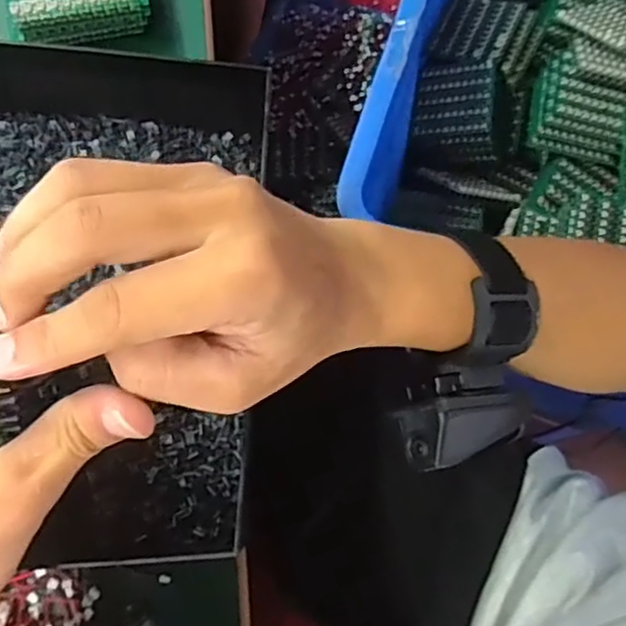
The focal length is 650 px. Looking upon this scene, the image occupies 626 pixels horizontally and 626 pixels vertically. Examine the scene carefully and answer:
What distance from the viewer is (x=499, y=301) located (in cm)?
25.8

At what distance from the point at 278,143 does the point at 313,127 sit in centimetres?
5.0

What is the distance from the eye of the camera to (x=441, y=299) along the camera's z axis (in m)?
0.252

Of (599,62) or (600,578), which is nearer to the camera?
(600,578)

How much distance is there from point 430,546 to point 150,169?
14.75 inches

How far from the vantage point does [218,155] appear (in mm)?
375

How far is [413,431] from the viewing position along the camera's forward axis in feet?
0.895

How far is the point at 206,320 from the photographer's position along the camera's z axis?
0.188 m

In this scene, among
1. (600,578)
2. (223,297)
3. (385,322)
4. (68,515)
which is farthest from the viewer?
(600,578)

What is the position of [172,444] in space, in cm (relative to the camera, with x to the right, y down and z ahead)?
(-6.7, 6.3, 31.7)

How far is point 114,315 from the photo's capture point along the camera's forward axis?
183 millimetres

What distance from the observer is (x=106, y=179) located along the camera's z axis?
0.194m

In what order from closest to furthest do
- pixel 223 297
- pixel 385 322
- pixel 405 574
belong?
pixel 223 297 < pixel 385 322 < pixel 405 574

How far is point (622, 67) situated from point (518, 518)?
0.409 m

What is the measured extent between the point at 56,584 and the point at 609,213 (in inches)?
16.90

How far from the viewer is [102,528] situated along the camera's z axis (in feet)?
1.019

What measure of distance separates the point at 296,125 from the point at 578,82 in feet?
1.053

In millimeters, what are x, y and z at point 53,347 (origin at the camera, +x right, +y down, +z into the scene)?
(-74, 10, 191)

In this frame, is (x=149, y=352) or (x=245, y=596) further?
(x=245, y=596)

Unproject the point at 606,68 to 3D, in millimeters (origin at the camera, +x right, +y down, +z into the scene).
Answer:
(266, -222, 564)

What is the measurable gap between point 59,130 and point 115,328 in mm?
224

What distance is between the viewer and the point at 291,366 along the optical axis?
0.219m
